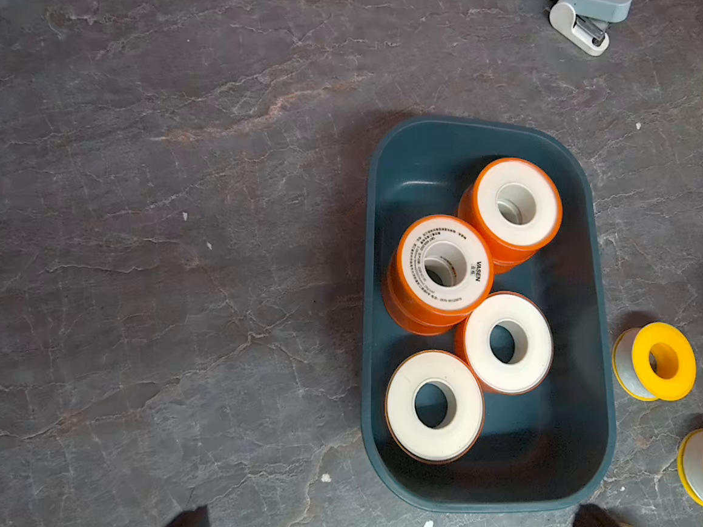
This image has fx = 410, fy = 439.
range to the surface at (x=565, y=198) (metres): 0.305
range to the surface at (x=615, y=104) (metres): 0.398
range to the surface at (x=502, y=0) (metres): 0.423
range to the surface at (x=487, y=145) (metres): 0.312
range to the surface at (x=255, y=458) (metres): 0.281
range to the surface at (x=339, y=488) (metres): 0.278
